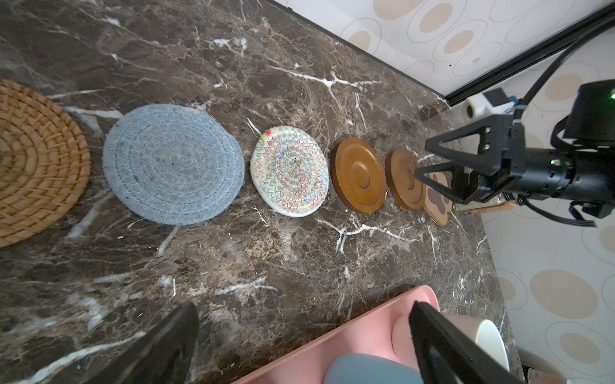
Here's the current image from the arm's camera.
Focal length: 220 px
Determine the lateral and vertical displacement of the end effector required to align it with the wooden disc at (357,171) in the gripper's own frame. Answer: right 82 millimeters, then down 30 millimeters
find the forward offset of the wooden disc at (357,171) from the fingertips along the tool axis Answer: 238 millimeters
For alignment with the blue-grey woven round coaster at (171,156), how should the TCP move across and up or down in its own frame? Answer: left 113 millimeters, then up 30 millimeters
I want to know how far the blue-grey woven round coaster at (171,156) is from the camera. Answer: 187 millimeters
